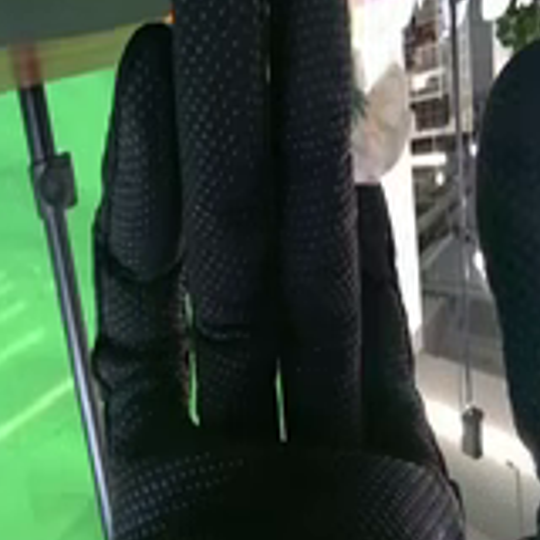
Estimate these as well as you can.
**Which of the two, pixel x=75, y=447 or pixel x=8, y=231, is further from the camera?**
Pixel x=75, y=447 is more distant.

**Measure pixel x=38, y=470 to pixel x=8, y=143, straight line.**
Approximately 54.1 cm.

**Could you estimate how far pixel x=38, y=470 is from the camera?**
Around 115.6 cm.

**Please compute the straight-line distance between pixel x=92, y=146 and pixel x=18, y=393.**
Around 44.4 cm, point to point.

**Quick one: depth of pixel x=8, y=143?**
About 101.8 cm.

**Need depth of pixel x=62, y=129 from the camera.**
Approximately 109.7 cm.

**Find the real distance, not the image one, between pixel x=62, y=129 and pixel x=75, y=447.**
Straight line: 54.9 cm.

